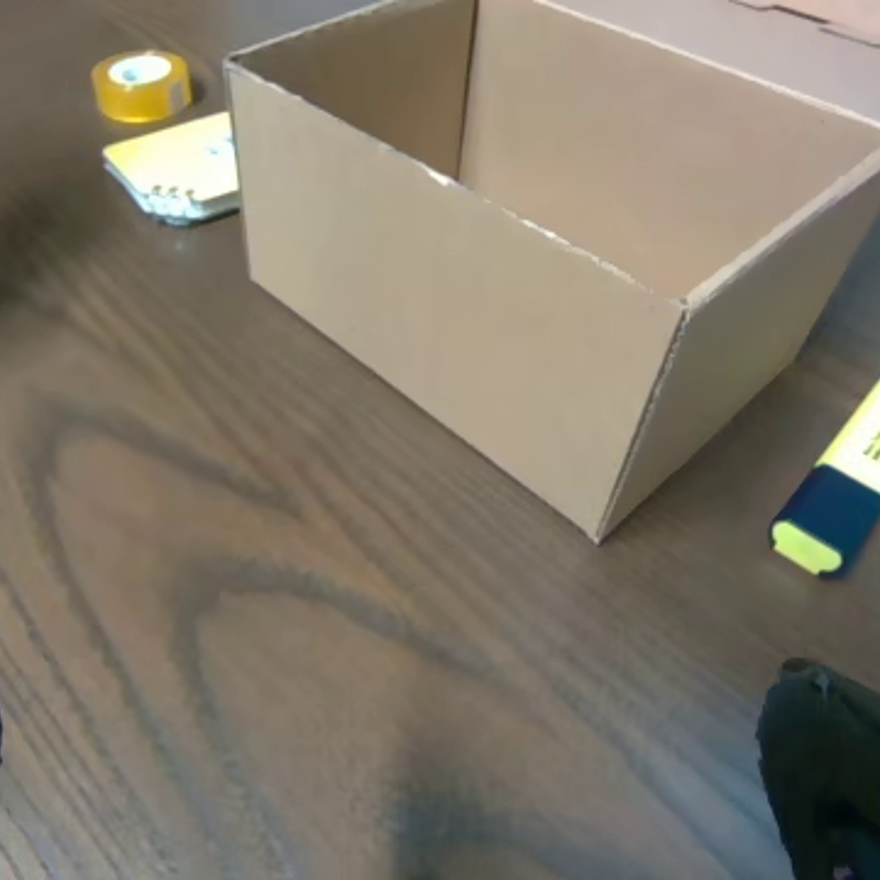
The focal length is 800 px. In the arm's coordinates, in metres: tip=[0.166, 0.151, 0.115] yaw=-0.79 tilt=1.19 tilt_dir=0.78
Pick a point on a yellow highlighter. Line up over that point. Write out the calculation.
Yellow highlighter: at (825, 524)
Where the gripper would land: below the image
Gap right in the image ≈ 0.144 m
Gap up in the image ≈ 0.115 m
Image right, in the arm's axes = (cos(yaw), sin(yaw)) = (cos(-0.79), sin(-0.79)) = (0.704, -0.710)
Image up, in the arm's axes = (-sin(yaw), cos(yaw)) = (0.710, 0.704)
Move = gap right × image right + gap up × image up = 0.144 × (0.704, -0.710) + 0.115 × (0.710, 0.704) = (0.183, -0.021) m
Target = tip + move = (0.166, 0.151) + (0.183, -0.021) = (0.349, 0.130) m
Length of the move = √(0.183² + (-0.021)²) = 0.184 m
Lined up already (within 0.02 m)? 0.184 ≥ 0.02, so no
